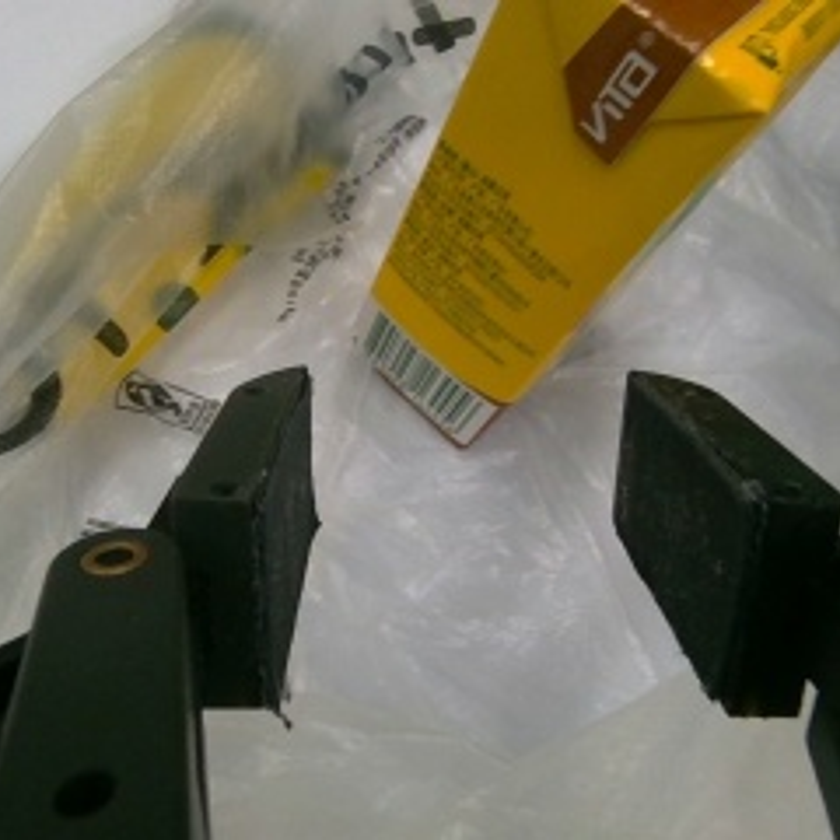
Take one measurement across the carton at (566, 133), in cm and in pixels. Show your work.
True size ≈ 4.0 cm
Opposite edges: (478, 53), (670, 227)
Size in pixels = √((670 − 478)² + (227 − 53)²) = 259 px
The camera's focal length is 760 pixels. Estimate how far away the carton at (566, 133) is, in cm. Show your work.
Depth = focal length × true size / size in pixels = 760 × 4.0 / 259 = 11.7 cm
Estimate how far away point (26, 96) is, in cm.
20.6
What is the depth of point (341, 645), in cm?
15.8
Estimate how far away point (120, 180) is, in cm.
16.1
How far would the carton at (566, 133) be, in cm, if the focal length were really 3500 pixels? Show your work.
Depth = focal length × true size / size in pixels = 3500 × 4.0 / 259 = 54.1 cm
